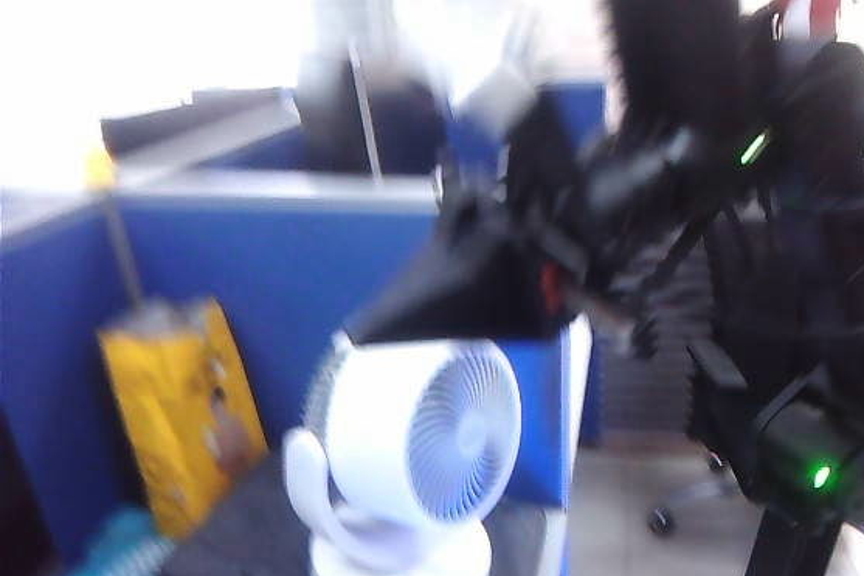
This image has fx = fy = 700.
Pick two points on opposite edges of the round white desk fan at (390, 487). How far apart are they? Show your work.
Real size ≈ 22.4 cm
Endpoints: (285, 482), (500, 494)
Size in the image = √((500 − 285)² + (494 − 482)²) = 215 px
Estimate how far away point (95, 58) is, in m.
2.065
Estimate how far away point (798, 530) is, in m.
0.473
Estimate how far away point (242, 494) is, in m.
0.923
